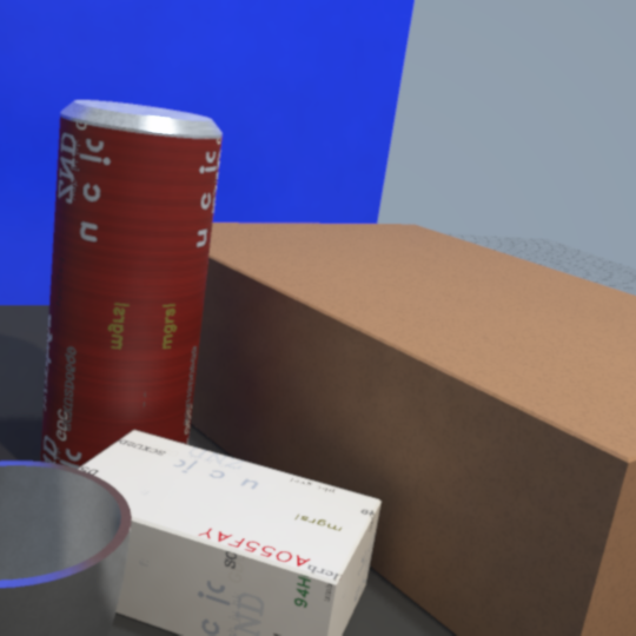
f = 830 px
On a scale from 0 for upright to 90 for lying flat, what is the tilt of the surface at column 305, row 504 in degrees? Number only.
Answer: 90
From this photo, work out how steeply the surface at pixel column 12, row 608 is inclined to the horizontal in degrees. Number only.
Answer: 89
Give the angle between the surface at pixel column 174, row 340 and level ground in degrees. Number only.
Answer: 90
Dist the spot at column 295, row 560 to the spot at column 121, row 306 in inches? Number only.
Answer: 4
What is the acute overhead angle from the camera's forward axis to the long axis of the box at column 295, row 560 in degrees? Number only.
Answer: 75
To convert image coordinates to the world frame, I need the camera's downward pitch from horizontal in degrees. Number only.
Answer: 16
